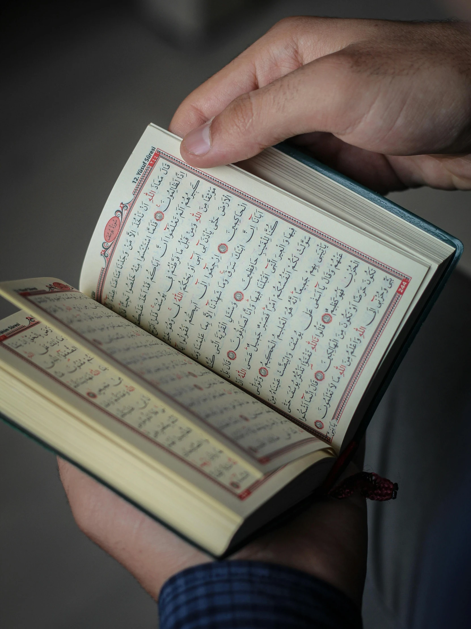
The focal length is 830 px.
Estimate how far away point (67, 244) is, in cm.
49.8
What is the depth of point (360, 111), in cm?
32.4
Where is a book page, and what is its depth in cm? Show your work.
Location: (249, 282)
Opposite edges: (108, 202), (380, 358)
Size in pixels = √((380 - 108)² + (358 - 202)²) = 314 px
Real size ≈ 12.6 cm
Distance = focal length × real size / size in pixels = 830 × 12.6 / 314 = 33.3 cm
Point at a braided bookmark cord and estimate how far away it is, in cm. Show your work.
Location: (366, 487)
Opposite edges: (331, 489), (397, 487)
Size in pixels = √((397 - 331)² + (489 - 487)²) = 66 px
Real size ≈ 2.8 cm
Distance = focal length × real size / size in pixels = 830 × 2.8 / 66 = 35.2 cm
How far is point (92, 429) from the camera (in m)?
0.29
